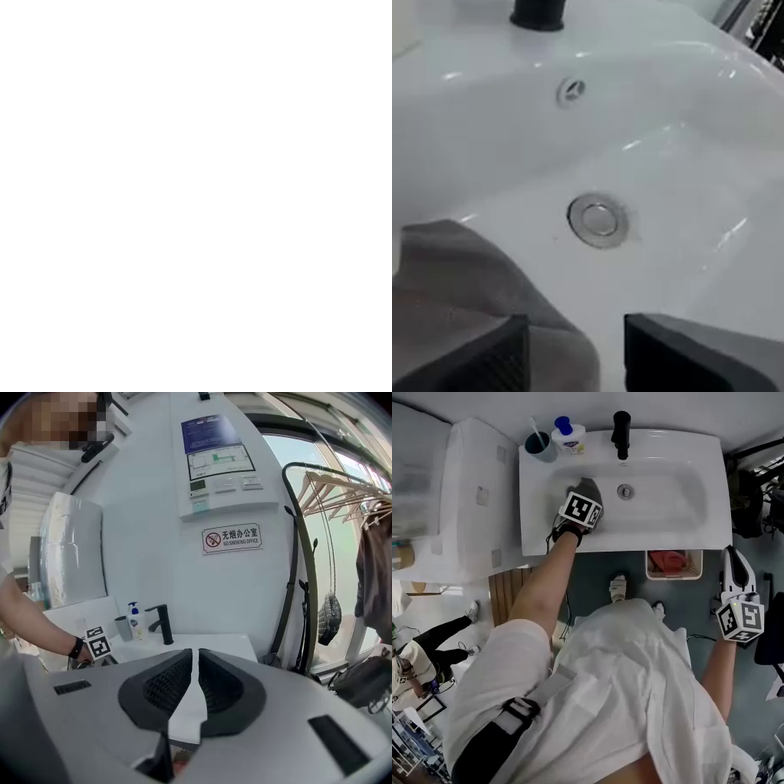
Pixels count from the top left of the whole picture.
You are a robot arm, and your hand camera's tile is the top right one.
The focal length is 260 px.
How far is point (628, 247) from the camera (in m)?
0.236
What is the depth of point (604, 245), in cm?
23.0
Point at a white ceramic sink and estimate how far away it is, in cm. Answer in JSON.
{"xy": [770, 184], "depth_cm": 29.6}
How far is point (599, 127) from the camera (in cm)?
25.1
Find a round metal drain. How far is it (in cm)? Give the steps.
Position in the image: (597, 217)
Edge pixels: (569, 220), (627, 220)
Size in pixels = 627 - 569 = 58 px
True size ≈ 5.7 cm
Distance = focal length * true size / size in pixels = 260 * 5.7 / 58 = 25.6 cm
